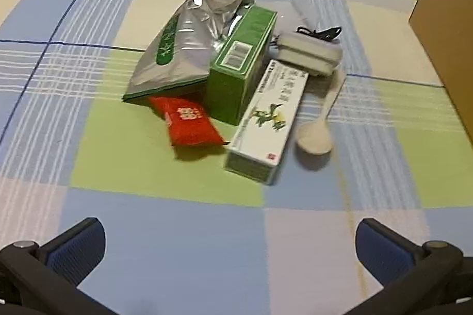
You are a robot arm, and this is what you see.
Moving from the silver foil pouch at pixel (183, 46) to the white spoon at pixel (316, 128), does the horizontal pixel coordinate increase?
Yes
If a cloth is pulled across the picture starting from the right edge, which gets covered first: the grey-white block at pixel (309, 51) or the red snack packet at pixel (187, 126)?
The grey-white block
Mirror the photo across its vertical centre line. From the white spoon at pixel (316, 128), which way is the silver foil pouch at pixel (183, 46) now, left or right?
Right
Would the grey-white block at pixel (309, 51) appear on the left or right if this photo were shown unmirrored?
Right
